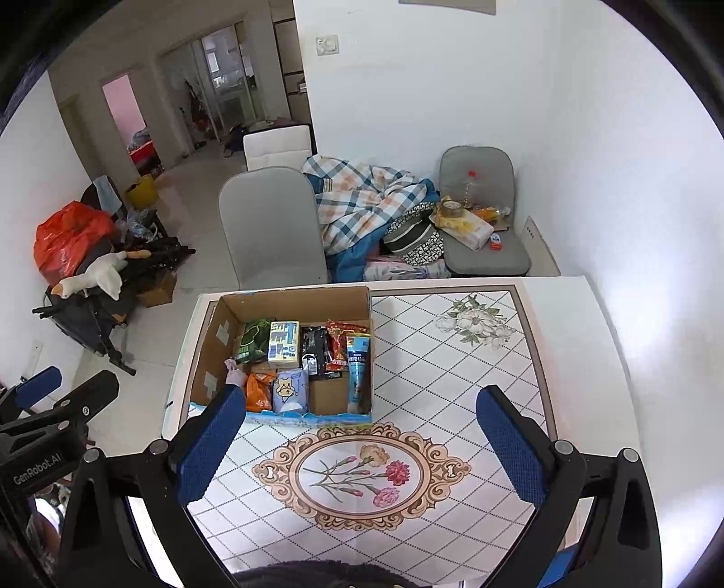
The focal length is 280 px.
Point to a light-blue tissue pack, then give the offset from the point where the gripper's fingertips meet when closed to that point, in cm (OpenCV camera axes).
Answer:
[288, 389], offset (-13.6, 12.1, 37.8)

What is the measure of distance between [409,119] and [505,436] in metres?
1.258

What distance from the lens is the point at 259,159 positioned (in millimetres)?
1306

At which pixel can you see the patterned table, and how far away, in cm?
(453, 385), 52.2 cm

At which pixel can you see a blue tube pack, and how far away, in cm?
(359,367), 49.2 cm

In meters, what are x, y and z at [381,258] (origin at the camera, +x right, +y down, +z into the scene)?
(0.098, -0.218, 1.236)

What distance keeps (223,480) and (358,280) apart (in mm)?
949

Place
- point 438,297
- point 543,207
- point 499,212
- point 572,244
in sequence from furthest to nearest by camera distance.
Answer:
point 499,212 > point 543,207 > point 572,244 > point 438,297

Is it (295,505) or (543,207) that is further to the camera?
(543,207)

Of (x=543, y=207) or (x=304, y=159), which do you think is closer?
(x=543, y=207)

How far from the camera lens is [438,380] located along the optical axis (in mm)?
531

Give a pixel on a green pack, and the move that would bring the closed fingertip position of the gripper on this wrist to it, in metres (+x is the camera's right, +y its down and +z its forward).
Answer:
(254, 338), offset (-0.220, 0.029, 0.425)

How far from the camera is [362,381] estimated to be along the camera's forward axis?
488 mm

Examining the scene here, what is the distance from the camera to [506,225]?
47.21 inches

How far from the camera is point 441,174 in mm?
1143

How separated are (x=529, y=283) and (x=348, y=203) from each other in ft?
2.544

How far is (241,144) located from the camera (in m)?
3.108

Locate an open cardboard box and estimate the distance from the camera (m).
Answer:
[290,296], 0.565 m

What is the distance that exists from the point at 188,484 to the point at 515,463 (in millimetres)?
106

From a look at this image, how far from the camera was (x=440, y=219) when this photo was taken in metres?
1.167

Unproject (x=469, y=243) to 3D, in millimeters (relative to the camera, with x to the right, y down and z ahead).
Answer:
(468, -272, 1111)

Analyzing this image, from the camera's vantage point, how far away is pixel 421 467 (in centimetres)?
43.6

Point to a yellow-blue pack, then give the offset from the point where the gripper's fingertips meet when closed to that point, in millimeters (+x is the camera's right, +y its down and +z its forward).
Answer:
[284,342], offset (-154, 35, 422)
